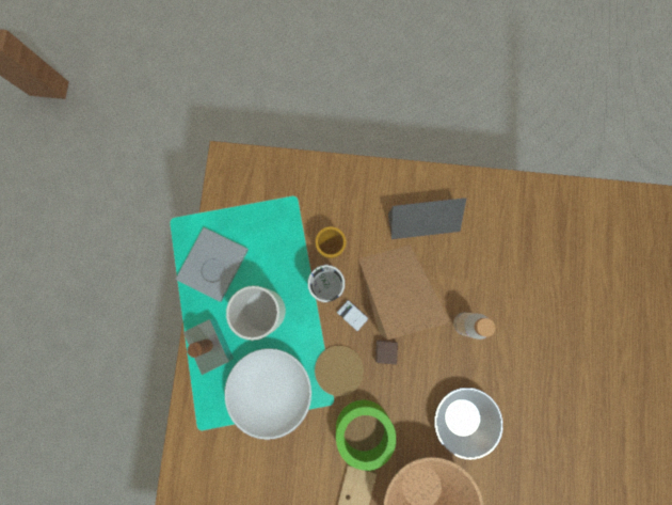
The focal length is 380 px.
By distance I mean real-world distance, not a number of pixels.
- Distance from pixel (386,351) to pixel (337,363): 9.4 centimeters
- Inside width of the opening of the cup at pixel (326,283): 5.6 centimeters
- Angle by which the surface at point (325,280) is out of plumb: 89 deg
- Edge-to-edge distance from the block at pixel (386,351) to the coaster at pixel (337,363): 2.4 centimeters
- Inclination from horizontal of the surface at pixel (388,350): 0 deg
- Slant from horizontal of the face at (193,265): 0 deg
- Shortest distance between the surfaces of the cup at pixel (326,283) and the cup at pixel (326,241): 1.8 centimeters
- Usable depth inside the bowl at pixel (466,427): 3.2 centimeters
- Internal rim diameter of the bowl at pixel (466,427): 11.5 centimeters
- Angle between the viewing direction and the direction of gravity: 7 deg
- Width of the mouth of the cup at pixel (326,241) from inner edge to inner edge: 4.6 centimeters
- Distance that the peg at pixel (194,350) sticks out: 6.0 centimeters
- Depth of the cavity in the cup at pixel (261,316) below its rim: 10.7 centimeters
